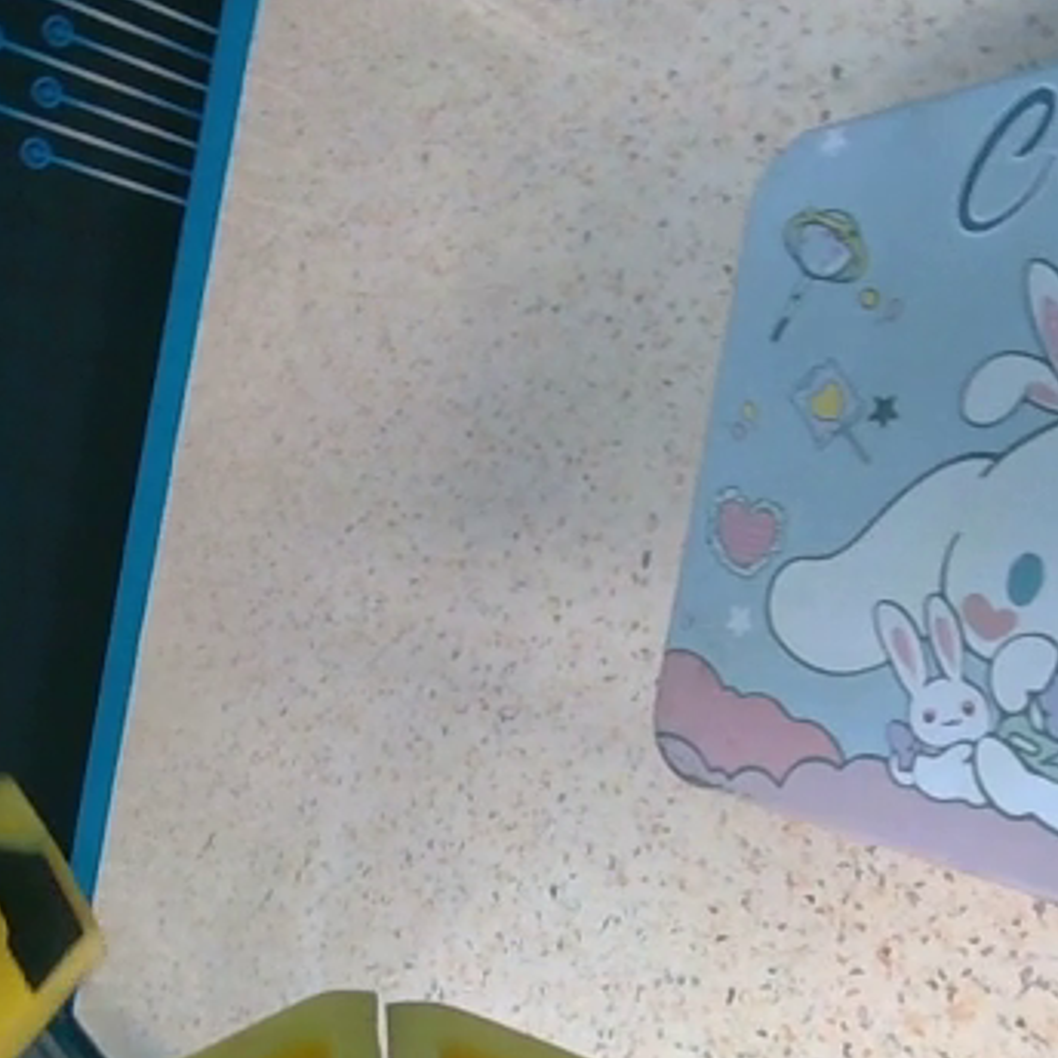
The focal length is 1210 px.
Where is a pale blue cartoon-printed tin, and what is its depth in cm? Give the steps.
Position in the image: (1016, 622)
Opposite edges: (1005, 84), (1005, 878)
Size in pixels = 878 - 84 = 794 px
True size ≈ 12.8 cm
Depth = focal length · true size / size in pixels = 1210 · 12.8 / 794 = 19.5 cm
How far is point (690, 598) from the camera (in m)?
0.240
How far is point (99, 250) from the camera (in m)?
0.741
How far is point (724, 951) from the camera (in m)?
0.312
